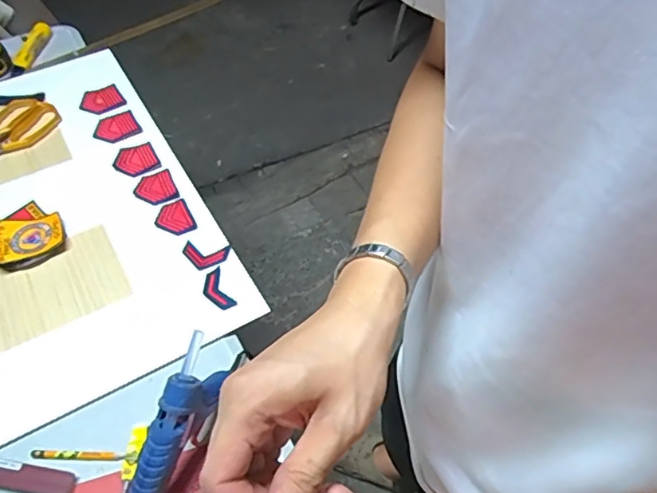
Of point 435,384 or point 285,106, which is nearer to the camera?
point 435,384

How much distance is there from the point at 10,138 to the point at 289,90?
1429mm

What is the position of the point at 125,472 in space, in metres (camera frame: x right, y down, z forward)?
(-0.215, 0.239, 0.587)

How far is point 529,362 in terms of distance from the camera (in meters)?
0.297

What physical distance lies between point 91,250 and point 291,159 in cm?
120.9

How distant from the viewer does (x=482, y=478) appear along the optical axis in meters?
0.403

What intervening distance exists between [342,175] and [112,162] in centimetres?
110.2

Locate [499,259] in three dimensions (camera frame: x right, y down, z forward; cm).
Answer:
(9.8, 0.8, 31.9)

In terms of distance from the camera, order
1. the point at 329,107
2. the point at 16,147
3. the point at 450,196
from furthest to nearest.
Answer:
the point at 329,107, the point at 16,147, the point at 450,196

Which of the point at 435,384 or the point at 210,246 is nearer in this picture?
the point at 435,384

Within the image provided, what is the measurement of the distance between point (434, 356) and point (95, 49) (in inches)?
36.41

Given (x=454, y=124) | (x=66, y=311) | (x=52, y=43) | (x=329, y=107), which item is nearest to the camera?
(x=454, y=124)

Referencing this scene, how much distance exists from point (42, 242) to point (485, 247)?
25.73 inches

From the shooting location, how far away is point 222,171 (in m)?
1.887

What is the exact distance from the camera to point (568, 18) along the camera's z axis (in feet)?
0.713

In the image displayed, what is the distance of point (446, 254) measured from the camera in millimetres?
370

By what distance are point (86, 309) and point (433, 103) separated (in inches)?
20.95

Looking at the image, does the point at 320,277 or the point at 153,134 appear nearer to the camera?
the point at 153,134

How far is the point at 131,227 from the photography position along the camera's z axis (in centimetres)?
79.2

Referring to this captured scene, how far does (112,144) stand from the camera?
0.886 m

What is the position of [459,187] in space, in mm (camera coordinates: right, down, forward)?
(78, -35, 328)

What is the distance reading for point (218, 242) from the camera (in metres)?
0.774

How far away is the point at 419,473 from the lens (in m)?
0.491
